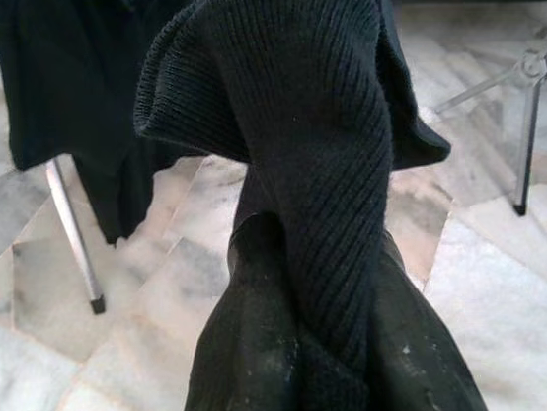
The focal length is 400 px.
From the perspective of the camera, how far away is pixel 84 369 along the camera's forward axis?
0.764 m

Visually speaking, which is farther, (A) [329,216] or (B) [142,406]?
(B) [142,406]

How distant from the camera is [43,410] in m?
0.719

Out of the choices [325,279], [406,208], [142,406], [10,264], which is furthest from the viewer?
[406,208]

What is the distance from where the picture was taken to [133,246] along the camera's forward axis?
36.53 inches

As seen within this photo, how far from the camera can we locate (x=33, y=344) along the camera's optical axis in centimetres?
78.3

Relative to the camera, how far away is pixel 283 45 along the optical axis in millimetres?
64

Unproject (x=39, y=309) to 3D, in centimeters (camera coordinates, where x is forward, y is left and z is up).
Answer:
(82.2, 48.5, -21.6)

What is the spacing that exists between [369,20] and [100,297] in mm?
887

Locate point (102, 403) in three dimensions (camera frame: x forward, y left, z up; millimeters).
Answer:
(731, 318, -368)

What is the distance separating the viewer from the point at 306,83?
2.49 inches

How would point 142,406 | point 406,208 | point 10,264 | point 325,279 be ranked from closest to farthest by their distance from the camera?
point 325,279 < point 142,406 < point 10,264 < point 406,208

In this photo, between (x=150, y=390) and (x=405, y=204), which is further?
(x=405, y=204)

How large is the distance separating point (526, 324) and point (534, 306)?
0.056m

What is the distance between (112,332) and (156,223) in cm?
27.2

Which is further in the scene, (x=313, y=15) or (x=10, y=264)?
(x=10, y=264)

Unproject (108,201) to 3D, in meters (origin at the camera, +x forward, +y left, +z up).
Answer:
(0.713, 0.294, 0.008)

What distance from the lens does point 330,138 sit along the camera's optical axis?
0.061m

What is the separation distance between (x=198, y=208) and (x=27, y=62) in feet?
2.035

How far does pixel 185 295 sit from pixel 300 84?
854 mm

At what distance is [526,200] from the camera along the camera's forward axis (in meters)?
1.067

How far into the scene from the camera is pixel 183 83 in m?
0.075

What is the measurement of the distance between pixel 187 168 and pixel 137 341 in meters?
0.472
